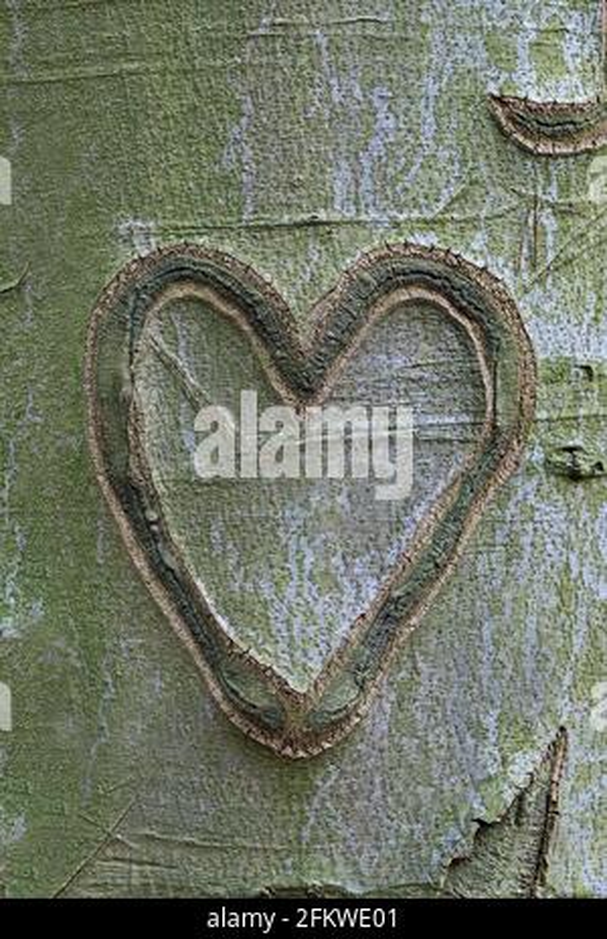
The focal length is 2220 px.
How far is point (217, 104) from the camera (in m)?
0.853
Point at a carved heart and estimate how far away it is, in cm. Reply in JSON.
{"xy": [322, 537], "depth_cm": 86.1}
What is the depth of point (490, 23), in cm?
85.9
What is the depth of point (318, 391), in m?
0.860
